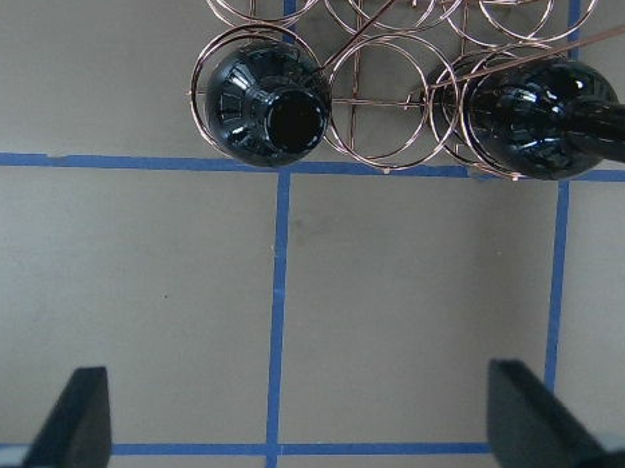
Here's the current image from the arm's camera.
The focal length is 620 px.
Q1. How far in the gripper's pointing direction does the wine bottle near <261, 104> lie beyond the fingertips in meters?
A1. About 0.112 m.

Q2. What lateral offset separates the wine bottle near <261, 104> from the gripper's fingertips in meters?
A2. Left 0.007 m.

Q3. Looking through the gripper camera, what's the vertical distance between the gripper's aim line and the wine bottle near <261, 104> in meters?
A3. Up 0.067 m.

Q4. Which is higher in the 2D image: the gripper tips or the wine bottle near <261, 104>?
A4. The wine bottle near <261, 104>.

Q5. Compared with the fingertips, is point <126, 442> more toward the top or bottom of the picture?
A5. Bottom.

